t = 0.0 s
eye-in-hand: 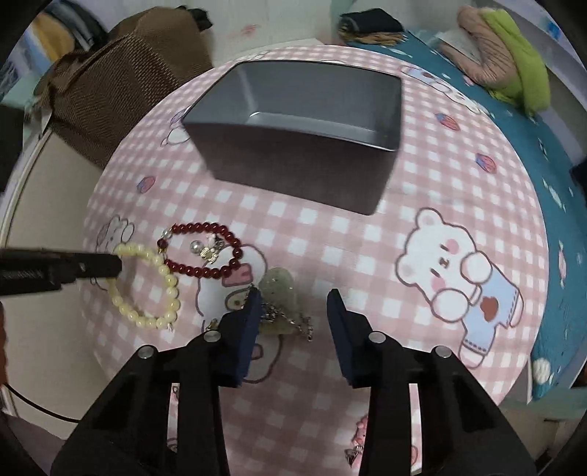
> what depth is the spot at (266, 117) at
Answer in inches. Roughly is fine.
8
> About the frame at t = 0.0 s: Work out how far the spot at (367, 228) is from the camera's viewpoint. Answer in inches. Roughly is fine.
6
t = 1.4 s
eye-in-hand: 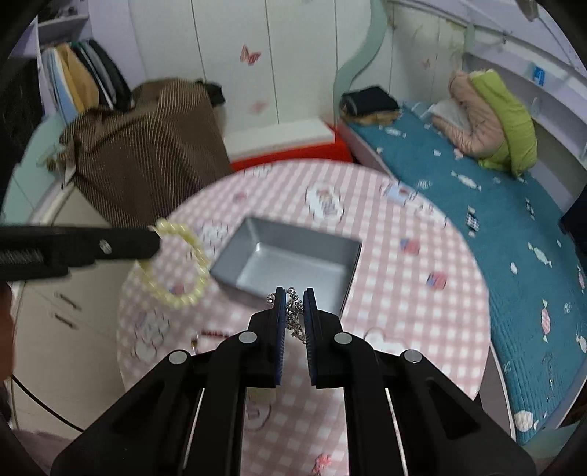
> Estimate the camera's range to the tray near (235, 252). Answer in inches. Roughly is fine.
11
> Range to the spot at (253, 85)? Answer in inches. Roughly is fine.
44
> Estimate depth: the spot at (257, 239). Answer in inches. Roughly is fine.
12
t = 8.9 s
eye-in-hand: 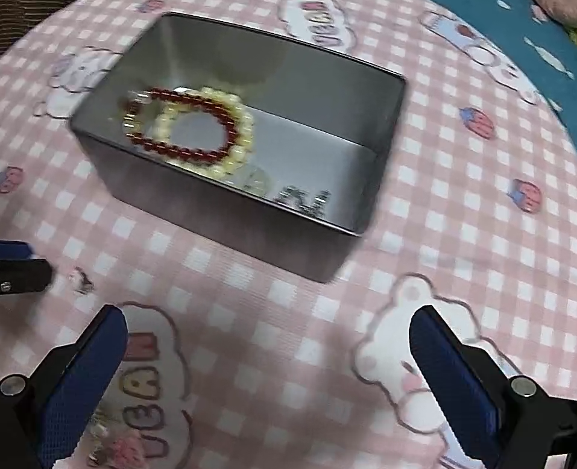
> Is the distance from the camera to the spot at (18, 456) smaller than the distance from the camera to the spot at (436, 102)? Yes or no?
yes
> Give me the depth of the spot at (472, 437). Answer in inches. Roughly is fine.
3
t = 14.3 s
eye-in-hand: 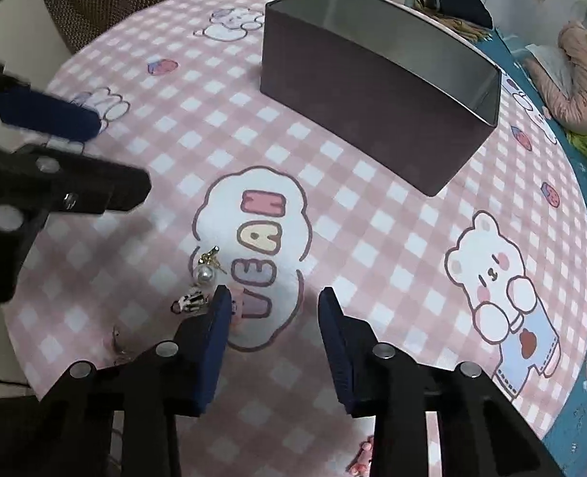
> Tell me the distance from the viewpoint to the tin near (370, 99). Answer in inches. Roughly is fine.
6
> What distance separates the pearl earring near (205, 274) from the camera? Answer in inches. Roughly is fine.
5
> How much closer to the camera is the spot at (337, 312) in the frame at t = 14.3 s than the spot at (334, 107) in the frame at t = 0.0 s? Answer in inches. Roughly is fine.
3
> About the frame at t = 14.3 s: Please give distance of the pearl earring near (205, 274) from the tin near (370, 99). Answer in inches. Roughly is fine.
5
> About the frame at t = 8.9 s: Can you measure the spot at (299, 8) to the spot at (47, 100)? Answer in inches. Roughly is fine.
9
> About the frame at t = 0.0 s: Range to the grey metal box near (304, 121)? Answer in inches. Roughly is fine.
8
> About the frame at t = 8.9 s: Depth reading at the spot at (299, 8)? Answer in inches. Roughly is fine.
11
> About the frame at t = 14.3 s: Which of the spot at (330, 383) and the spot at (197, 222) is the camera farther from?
spot at (197, 222)
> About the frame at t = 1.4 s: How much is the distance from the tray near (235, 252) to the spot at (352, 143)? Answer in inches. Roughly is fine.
46
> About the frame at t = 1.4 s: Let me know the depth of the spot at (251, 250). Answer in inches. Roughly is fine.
12
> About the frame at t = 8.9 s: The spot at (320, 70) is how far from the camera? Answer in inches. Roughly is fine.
7
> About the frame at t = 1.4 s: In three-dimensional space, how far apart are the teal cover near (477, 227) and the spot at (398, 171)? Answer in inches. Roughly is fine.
16
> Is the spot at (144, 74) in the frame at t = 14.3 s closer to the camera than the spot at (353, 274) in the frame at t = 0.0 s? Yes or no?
no
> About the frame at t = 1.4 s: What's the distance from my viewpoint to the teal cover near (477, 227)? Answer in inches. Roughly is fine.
25
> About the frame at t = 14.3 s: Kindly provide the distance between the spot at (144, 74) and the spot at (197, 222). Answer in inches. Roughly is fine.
6
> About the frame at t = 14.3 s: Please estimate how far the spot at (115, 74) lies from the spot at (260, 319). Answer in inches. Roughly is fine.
9
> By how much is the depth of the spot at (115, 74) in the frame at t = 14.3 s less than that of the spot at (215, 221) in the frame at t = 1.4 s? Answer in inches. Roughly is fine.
7
